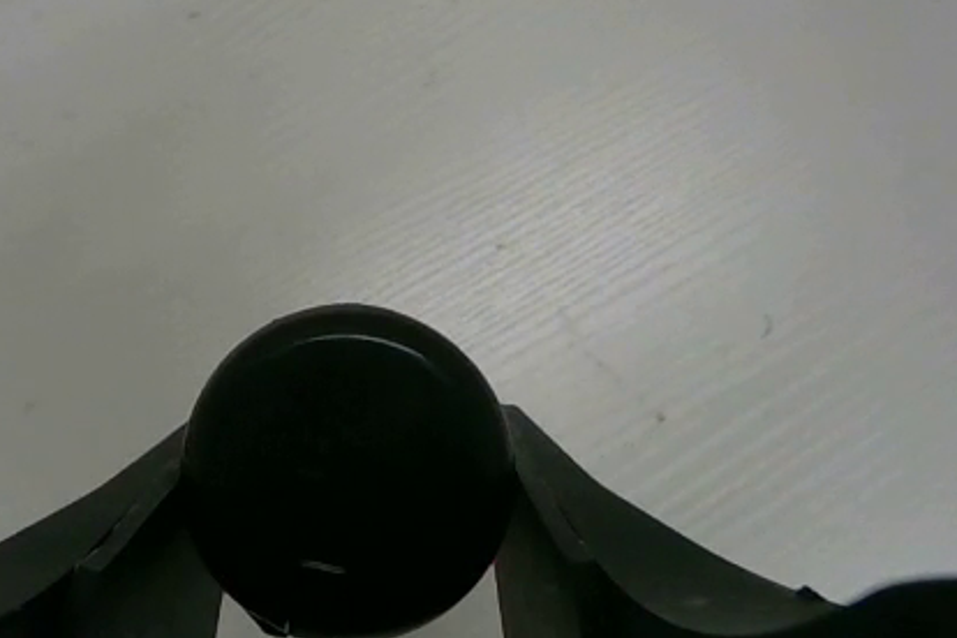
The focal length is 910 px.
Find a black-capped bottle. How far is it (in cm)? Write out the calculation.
Location: (347, 456)
Opposite edges: (227, 357), (466, 595)
Size in pixels = √((466 − 227)² + (595 − 357)²) = 337 px
True size ≈ 4.1 cm
Distance = focal length × true size / size in pixels = 910 × 4.1 / 337 = 11.1 cm
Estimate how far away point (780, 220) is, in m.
0.241
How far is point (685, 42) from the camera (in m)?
0.251
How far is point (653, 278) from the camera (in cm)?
24.1
